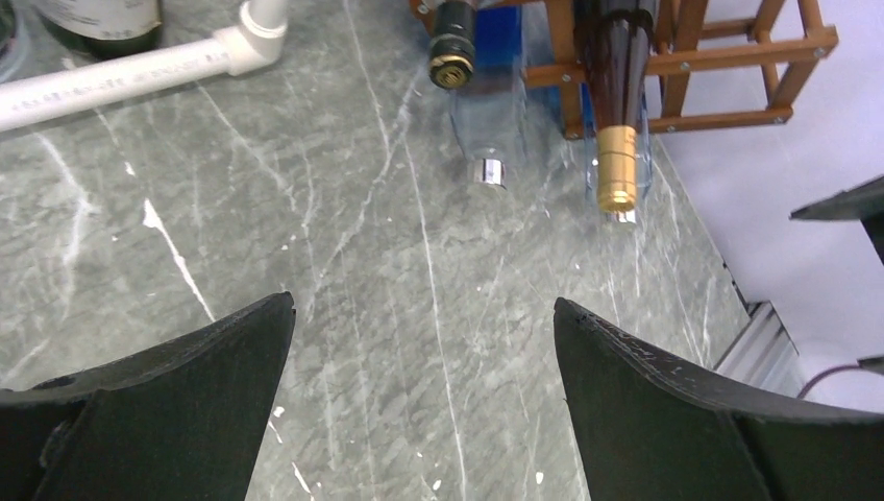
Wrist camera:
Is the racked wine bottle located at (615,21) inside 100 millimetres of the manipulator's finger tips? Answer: no
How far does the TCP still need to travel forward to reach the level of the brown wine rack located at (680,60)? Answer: The brown wine rack located at (680,60) is 30.9 centimetres ahead.
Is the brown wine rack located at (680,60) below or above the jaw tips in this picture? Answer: In the picture, the brown wine rack located at (680,60) is above the jaw tips.
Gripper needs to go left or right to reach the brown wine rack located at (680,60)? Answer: My answer: right.
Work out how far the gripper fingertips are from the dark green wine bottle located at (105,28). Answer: That's about 29.4 centimetres.
